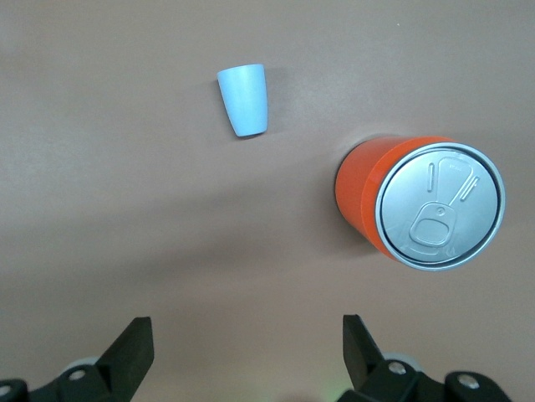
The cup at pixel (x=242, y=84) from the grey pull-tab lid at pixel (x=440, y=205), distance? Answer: Roughly 33.7cm.
